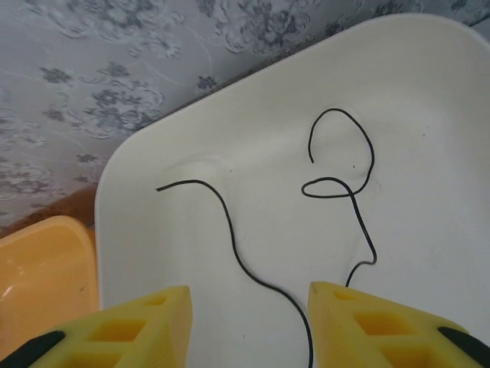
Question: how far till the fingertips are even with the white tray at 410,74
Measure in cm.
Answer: 12.2 cm

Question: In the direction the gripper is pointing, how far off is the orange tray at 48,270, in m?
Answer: 0.181 m

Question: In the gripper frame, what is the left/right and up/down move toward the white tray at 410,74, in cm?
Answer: right: 10.0 cm, up: 5.5 cm

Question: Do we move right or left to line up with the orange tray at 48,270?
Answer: left

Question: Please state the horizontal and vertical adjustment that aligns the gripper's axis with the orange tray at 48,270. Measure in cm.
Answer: left: 21.3 cm, down: 14.8 cm

